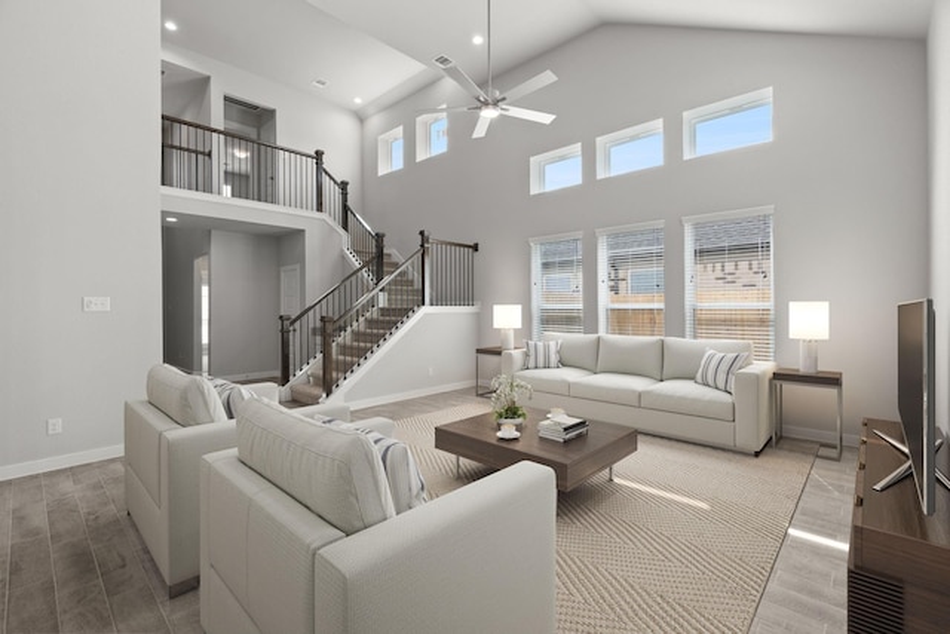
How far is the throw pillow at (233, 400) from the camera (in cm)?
252.4
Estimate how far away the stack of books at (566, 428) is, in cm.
316.0
